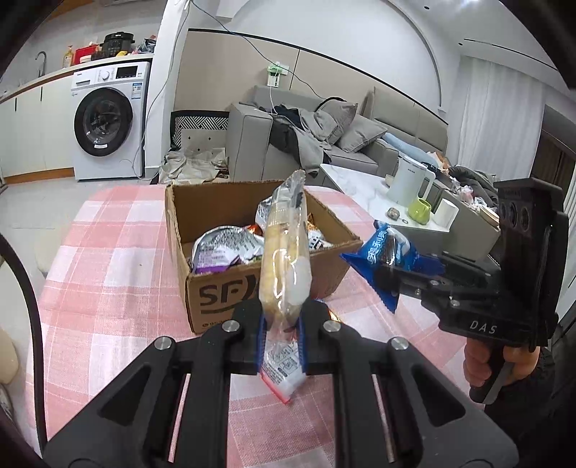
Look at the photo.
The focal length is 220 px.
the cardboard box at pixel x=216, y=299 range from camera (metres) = 0.235
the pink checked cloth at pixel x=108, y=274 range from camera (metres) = 0.300
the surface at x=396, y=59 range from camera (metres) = 2.456
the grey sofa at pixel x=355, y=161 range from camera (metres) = 2.164
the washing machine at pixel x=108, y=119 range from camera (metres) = 1.461
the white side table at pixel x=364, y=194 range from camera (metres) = 1.293
